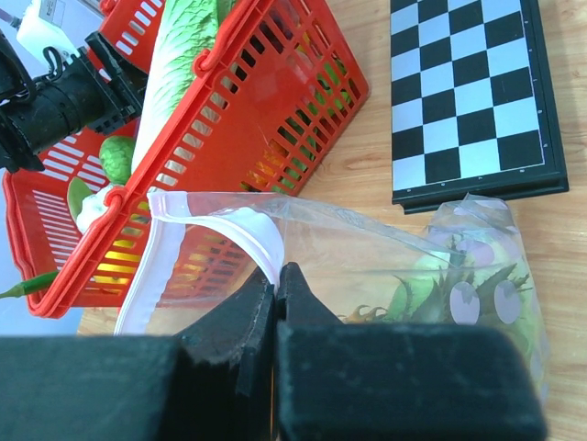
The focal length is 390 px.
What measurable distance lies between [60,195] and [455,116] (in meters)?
0.571

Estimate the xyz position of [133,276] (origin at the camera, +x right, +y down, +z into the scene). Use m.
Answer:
(-0.175, 0.060, 0.429)

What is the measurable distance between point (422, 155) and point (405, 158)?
0.060ft

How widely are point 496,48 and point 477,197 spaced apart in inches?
6.41

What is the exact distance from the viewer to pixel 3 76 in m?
0.367

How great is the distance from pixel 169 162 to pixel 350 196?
0.228m

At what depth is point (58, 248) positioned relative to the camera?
0.487m

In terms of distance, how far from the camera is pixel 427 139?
41.9 centimetres

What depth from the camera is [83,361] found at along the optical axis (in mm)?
34

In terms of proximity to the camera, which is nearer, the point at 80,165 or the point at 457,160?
the point at 457,160

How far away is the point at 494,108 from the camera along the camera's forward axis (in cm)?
38.7

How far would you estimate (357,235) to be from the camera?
20.9cm

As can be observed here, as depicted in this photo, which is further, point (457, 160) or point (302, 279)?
point (457, 160)

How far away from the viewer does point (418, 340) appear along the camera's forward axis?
0.034 metres

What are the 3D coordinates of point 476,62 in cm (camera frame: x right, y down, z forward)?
(19.5, -16.7, 41.3)

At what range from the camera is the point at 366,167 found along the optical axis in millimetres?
500

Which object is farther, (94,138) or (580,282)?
(94,138)
